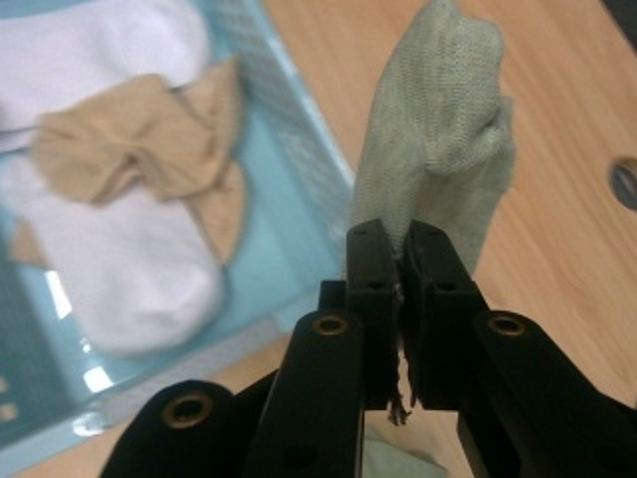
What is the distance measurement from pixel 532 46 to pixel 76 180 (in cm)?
36.8

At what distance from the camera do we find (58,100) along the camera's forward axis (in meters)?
0.281

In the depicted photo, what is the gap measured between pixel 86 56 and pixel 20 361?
0.637 ft

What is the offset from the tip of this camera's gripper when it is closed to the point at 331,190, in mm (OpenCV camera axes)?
(-9, -34, 130)

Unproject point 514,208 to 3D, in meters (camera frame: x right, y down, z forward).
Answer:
(0.152, -0.024, 0.323)

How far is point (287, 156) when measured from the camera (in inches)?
11.42

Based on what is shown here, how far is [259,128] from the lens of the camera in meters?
0.305

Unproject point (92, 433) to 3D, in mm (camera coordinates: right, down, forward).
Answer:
(-90, 78, 180)

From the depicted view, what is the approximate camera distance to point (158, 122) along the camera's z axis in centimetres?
27.1

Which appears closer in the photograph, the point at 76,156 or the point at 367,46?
the point at 76,156

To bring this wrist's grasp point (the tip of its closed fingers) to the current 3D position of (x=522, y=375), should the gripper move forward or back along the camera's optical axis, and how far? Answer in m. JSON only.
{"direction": "back", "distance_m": 0.057}

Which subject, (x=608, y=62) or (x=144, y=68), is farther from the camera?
(x=608, y=62)

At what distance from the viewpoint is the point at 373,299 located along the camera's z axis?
0.253 feet

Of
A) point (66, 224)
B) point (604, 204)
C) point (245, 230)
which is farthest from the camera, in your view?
point (604, 204)

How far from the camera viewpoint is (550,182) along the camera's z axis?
33.3 cm

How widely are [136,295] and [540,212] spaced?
0.290 metres

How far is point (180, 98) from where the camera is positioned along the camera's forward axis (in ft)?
0.959

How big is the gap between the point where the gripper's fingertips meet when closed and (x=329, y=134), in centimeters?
12.8

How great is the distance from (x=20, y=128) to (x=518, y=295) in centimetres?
34.7

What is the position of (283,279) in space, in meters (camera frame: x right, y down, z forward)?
(-0.022, 0.027, 0.284)

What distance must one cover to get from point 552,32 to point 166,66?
327 mm

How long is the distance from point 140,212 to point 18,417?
0.122m

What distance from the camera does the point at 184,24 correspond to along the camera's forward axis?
0.314 m

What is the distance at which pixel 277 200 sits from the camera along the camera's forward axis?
11.63 inches

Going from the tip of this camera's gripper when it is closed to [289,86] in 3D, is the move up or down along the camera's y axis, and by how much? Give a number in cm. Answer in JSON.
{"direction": "up", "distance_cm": 8.7}

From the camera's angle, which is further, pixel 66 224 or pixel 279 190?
pixel 279 190

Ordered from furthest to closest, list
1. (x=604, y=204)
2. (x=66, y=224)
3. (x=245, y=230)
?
(x=604, y=204) > (x=245, y=230) > (x=66, y=224)
